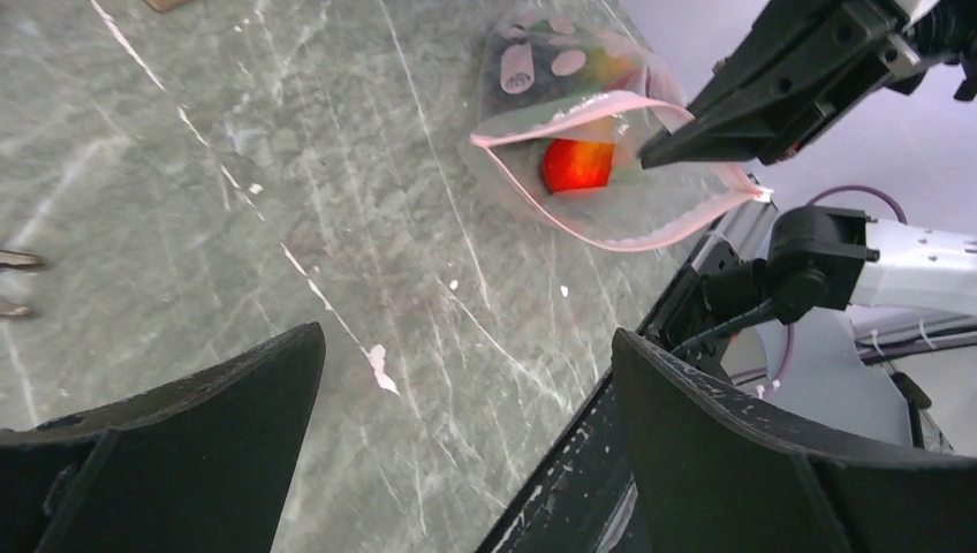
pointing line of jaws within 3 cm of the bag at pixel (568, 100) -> no
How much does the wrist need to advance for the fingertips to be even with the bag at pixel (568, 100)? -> approx. 17 cm
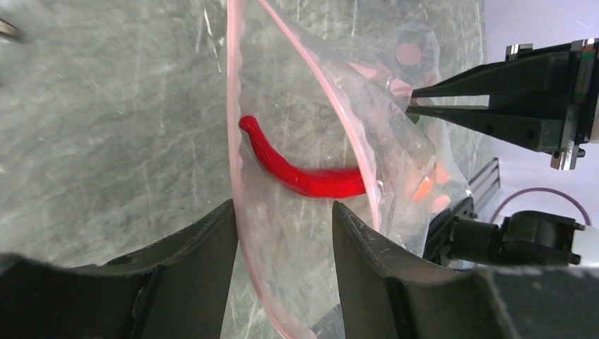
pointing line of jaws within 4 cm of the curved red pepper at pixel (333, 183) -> no
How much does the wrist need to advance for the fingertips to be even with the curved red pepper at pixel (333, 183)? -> approx. 8 cm
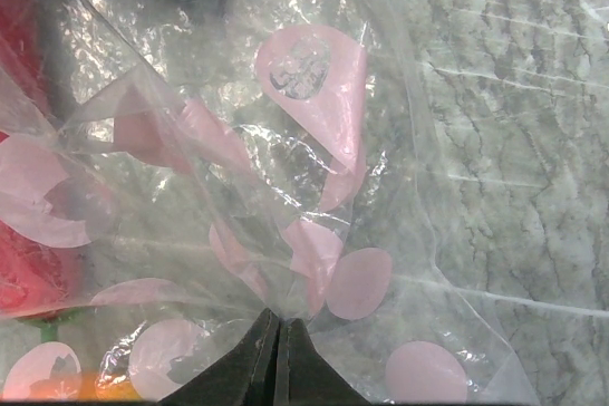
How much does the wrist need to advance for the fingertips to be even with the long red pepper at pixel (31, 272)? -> approx. 2 cm
